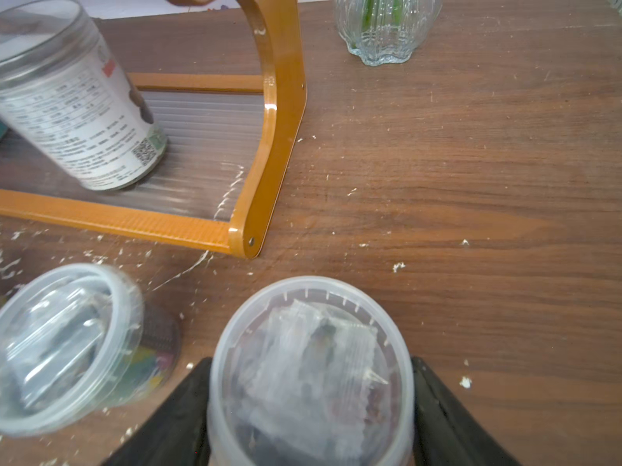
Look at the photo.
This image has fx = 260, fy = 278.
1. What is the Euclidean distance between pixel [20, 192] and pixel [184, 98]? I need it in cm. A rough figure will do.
18
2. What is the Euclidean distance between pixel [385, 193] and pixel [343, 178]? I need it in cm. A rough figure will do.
4
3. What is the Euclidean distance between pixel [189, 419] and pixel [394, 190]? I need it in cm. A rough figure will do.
20
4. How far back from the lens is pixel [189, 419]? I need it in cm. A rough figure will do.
7
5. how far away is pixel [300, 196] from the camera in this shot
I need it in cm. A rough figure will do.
22
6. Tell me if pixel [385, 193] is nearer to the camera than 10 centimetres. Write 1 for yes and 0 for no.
0
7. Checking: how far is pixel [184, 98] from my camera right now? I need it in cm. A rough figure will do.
30
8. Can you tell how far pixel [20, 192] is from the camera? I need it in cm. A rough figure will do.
23
